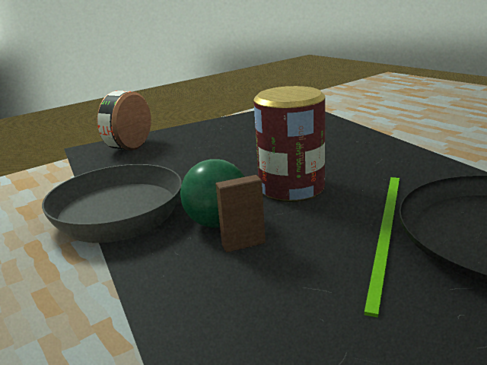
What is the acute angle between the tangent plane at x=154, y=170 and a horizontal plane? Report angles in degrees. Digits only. 75
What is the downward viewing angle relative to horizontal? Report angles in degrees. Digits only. 25
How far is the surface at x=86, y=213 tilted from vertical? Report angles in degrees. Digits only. 90
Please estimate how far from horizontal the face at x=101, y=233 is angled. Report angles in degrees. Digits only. 65
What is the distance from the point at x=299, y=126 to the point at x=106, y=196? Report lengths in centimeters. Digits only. 23.3
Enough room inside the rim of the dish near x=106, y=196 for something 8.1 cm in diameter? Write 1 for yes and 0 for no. 1
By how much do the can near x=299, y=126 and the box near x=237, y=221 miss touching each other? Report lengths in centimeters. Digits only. 7.0
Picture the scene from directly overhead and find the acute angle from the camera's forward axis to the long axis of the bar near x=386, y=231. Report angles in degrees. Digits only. 22
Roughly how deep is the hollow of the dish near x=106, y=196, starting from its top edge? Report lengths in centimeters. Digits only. 2.1
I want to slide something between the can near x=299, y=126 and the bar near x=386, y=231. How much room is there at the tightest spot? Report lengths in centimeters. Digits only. 6.7
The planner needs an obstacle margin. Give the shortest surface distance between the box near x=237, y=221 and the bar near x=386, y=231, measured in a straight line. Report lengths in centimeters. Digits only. 9.7
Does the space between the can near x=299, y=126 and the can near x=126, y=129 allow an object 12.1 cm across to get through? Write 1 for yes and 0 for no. 1
